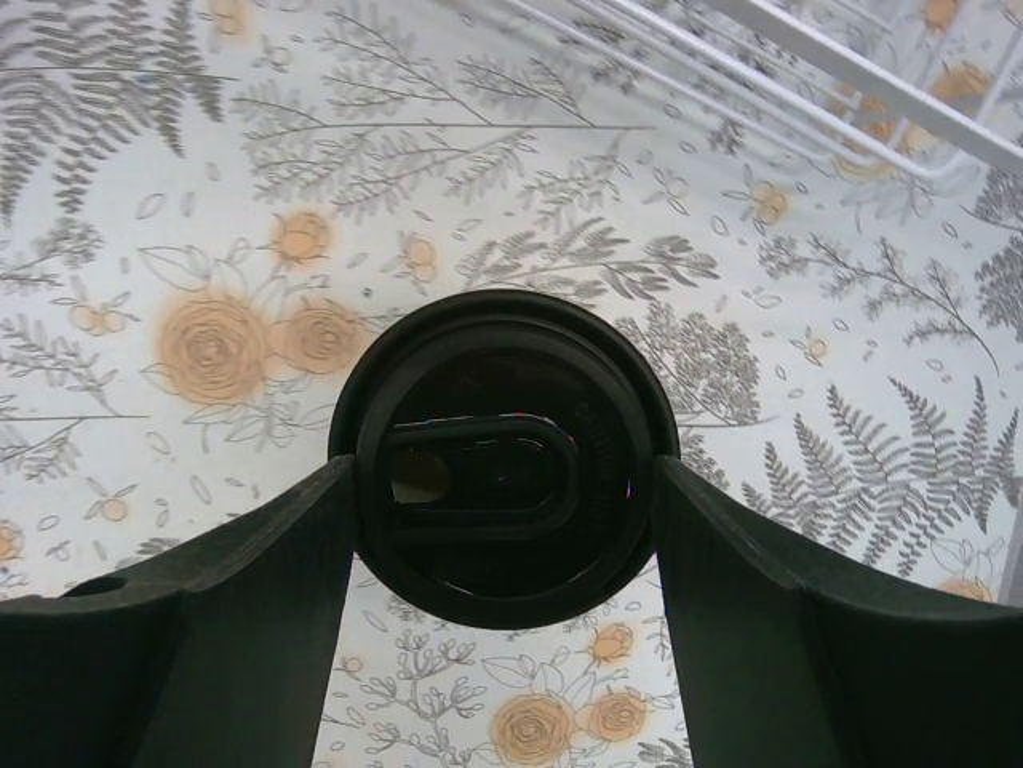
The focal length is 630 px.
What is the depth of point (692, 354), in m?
0.267
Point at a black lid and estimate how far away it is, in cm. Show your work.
Pixel: (502, 420)
Endpoints: (458, 620), (541, 295)
Apparent span = sqrt((541 - 458)^2 + (620 - 295)^2) = 335 px
Physical span: about 8.2 cm
Depth = focal length * physical span / apparent span = 630 * 8.2 / 335 = 15.4 cm
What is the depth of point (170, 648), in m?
0.064
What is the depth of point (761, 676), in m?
0.080
